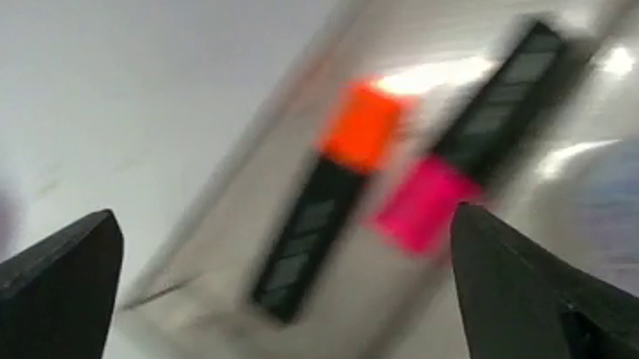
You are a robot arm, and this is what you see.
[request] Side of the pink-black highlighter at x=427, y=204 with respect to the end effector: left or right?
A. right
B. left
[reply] A. right
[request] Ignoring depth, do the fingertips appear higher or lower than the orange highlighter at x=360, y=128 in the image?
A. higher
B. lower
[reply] B. lower
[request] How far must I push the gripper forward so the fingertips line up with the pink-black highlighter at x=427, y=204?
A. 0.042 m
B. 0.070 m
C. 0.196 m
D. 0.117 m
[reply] B. 0.070 m
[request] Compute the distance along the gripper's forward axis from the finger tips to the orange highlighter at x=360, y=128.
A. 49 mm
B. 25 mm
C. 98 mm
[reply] C. 98 mm
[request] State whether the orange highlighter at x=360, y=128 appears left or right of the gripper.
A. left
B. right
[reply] B. right
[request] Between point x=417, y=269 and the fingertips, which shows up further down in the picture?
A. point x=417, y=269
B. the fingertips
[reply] A. point x=417, y=269
